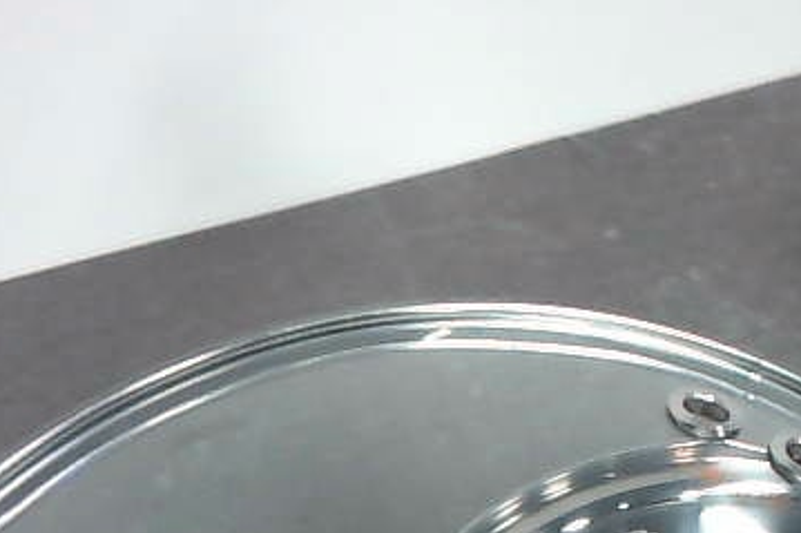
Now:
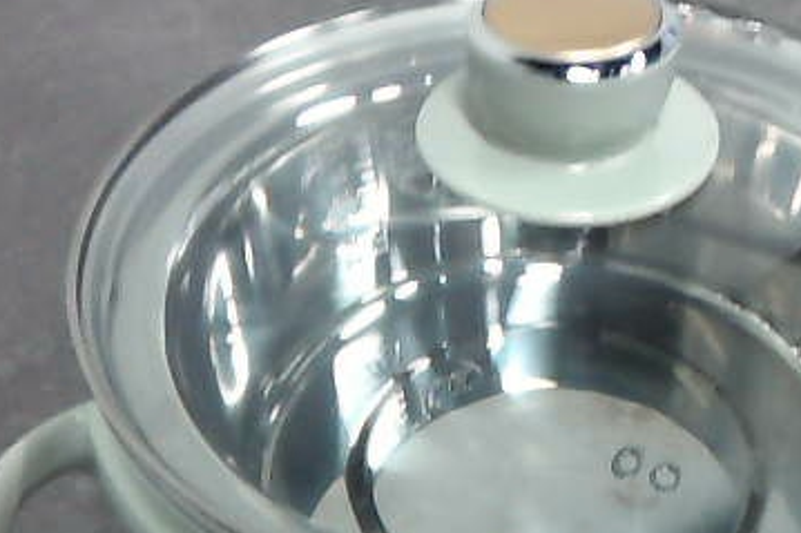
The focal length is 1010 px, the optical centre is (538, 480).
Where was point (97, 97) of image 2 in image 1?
hidden
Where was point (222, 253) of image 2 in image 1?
out of view
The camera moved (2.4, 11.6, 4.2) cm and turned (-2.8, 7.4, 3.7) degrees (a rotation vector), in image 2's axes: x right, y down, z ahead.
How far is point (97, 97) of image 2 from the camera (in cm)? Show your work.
Same point in image 1: hidden, so can't triangulate
Estimated depth ~ 54.7 cm
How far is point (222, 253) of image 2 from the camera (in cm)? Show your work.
Same point in image 1: out of view, so can't triangulate
Estimated depth ~ 29.1 cm
